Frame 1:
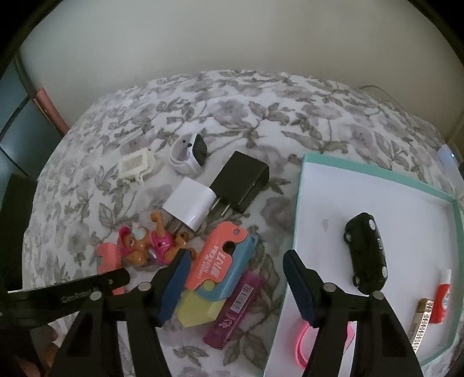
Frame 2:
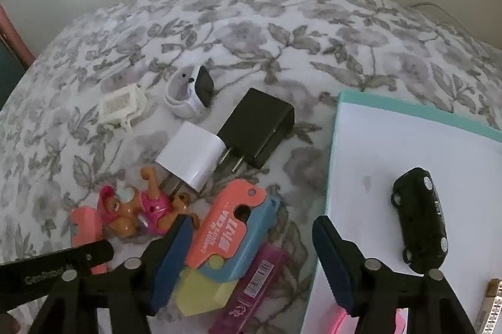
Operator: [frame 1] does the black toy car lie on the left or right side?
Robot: right
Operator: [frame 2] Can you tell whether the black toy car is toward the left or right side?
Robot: right
